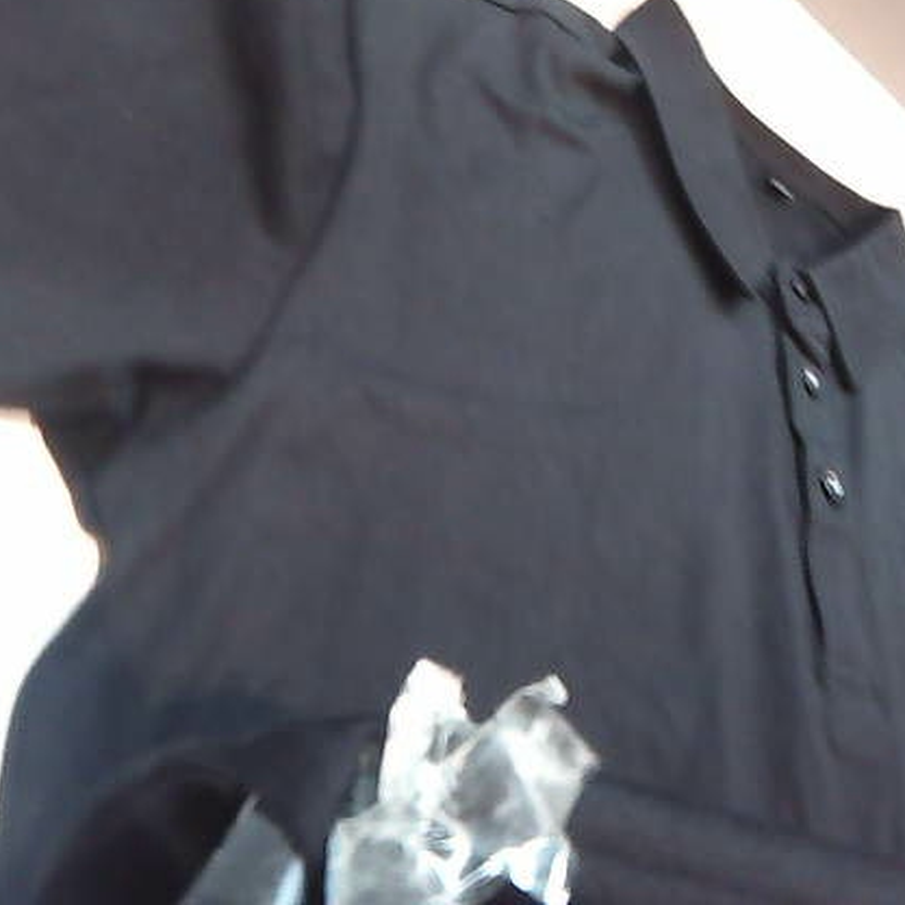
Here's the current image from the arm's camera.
- Need the left-right offset of the collar seen at [693, 148] wrt the fingertips. [cm] Answer in JSON. Count right as positive.
- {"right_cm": 10.6}
- Along the direction of approach, how far does the collar seen at [693, 148] lie ahead of the tips (cm)? Answer in JSON.
- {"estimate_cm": 30.7}
